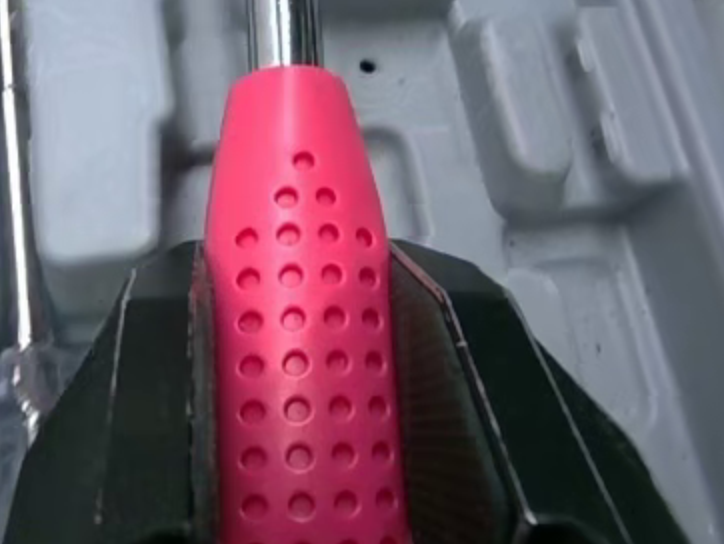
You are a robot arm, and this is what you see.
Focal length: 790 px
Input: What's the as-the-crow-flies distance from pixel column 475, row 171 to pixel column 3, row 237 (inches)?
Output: Around 2.7 inches.
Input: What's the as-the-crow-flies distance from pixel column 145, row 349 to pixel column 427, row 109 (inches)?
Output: Around 2.7 inches.
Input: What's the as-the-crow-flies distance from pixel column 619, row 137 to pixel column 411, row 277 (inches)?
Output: Around 1.9 inches.
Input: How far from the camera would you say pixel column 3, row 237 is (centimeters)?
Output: Around 9.9 centimeters.
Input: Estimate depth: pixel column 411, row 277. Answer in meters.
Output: Around 0.083 meters.
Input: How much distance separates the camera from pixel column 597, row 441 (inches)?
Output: Around 2.6 inches.
